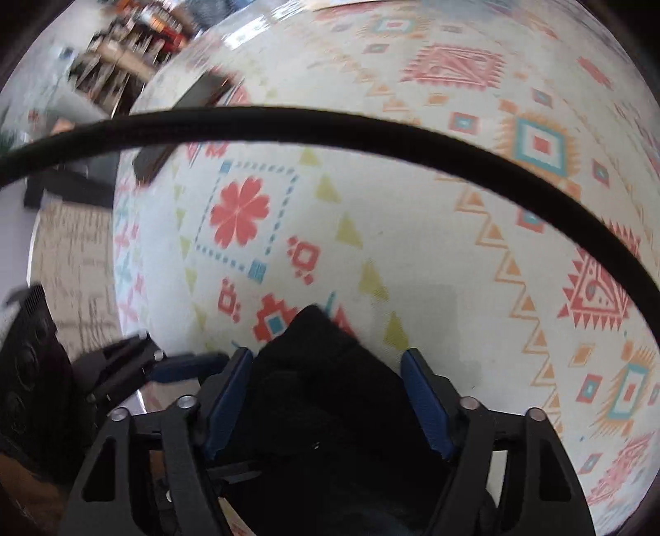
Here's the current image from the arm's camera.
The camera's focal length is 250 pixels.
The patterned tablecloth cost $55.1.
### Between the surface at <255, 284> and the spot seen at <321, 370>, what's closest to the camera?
the spot seen at <321, 370>

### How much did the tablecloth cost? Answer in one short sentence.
The tablecloth cost $55.1.

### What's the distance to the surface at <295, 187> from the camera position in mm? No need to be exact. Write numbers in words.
one hundred forty-one millimetres

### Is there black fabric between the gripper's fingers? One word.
Yes

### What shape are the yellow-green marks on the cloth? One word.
Triangle

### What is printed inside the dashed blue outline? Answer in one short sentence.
A red flower is printed inside it.

